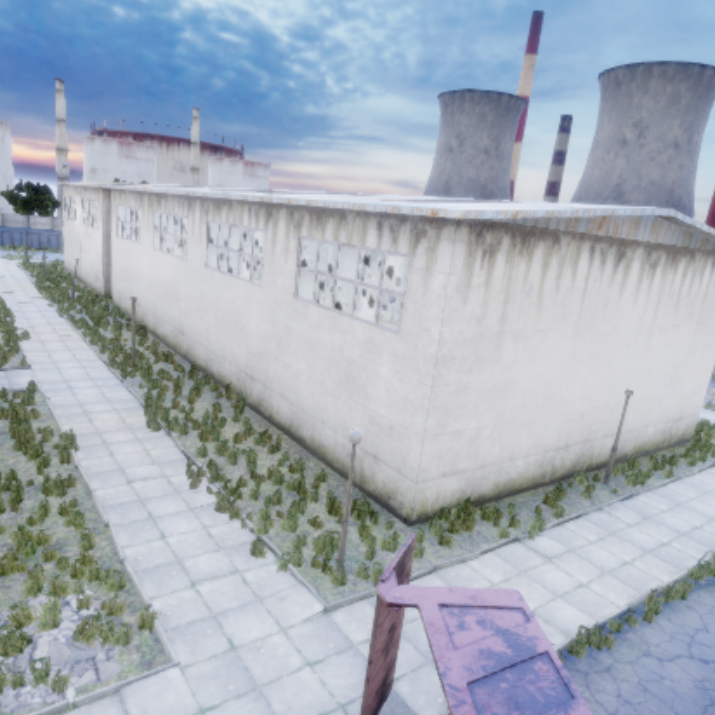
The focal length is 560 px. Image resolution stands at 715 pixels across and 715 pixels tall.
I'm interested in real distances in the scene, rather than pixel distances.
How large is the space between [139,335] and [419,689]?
2684cm

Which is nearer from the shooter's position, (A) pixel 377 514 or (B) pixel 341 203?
(A) pixel 377 514

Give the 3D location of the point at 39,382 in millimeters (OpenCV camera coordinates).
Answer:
(-12953, 1059, 22329)

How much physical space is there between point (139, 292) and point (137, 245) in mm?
2776

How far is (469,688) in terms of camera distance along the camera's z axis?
18.7 ft

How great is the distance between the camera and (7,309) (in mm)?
32514

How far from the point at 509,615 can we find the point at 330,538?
6.94m

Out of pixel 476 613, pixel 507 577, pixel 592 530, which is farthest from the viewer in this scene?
pixel 592 530

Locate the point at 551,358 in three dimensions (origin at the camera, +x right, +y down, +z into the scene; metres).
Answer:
(5.68, 0.06, 16.44)

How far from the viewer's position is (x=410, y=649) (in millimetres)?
10322

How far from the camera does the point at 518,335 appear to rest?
15.2 meters

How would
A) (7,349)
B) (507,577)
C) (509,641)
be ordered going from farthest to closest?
(7,349), (507,577), (509,641)

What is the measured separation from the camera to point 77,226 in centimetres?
4783

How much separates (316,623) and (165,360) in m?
19.1

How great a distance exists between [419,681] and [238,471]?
8821mm

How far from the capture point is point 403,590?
708 cm

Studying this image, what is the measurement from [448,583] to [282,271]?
11718mm

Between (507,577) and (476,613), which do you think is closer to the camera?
(476,613)

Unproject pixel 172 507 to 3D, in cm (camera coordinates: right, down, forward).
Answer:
(-484, 394, 1427)

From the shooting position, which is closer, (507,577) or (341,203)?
(507,577)

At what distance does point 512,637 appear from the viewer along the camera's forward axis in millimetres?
6460

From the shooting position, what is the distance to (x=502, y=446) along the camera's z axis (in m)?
16.2

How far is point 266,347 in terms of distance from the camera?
20.7 m
